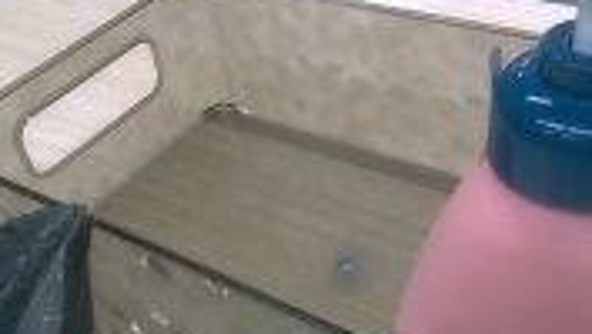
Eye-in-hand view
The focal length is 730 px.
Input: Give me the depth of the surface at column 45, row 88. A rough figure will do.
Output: The camera is 30 centimeters from the surface at column 45, row 88.
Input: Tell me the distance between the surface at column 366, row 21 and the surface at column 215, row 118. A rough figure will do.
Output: Roughly 11 centimeters.
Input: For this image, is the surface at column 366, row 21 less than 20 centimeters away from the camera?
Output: No
